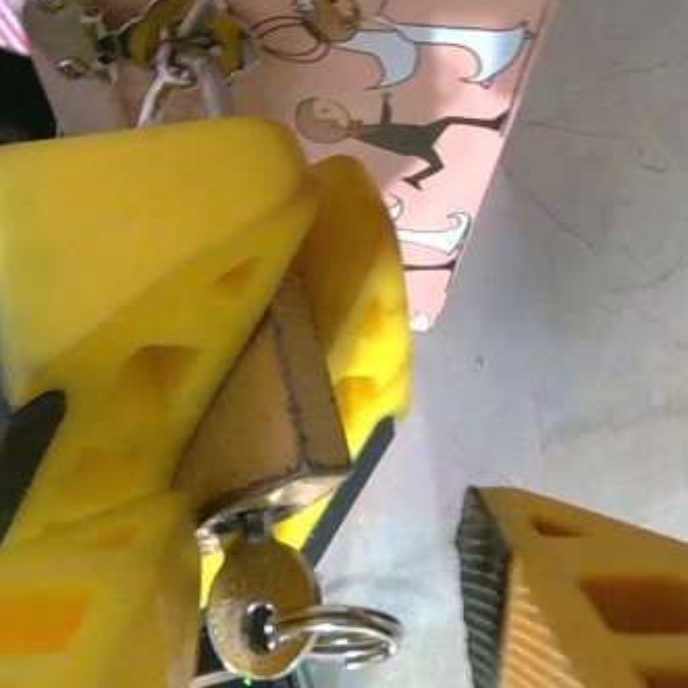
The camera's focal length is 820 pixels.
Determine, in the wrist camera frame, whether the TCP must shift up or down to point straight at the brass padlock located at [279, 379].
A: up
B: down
A

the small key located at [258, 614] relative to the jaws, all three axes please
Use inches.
0.3 inches left; 0.2 inches down; 0.3 inches back

